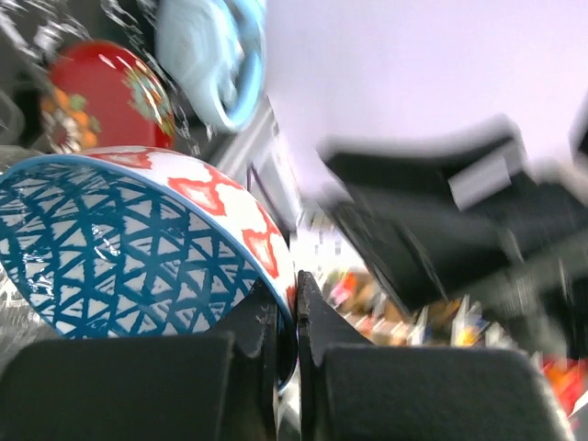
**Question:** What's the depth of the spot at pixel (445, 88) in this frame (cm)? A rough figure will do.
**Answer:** Close to 56 cm.

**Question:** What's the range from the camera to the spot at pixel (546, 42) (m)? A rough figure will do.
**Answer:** Around 0.47 m.

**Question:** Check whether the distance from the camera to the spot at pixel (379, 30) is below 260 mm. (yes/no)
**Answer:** No

